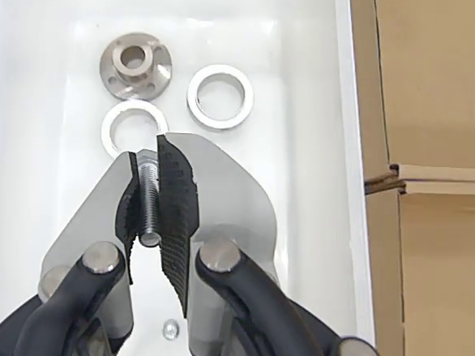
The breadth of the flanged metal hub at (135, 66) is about 5.5 cm.
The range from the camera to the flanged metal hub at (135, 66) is 29.8 cm.
